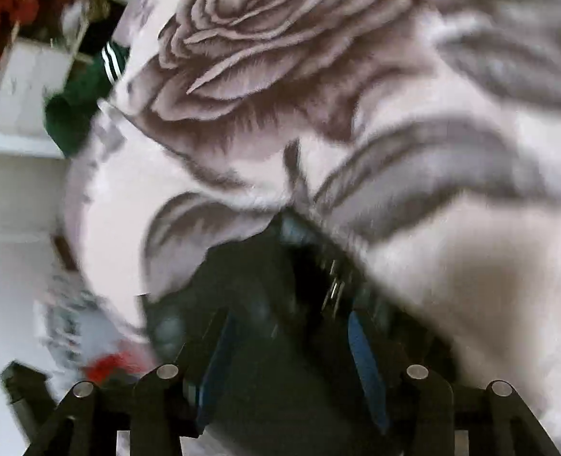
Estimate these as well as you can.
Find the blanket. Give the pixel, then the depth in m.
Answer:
<461, 210>, 0.186 m
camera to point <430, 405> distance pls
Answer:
~0.060 m.
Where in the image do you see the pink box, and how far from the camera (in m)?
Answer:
Not in this picture.
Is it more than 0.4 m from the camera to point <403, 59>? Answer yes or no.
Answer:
No.
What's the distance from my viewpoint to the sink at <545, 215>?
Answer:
Not visible.
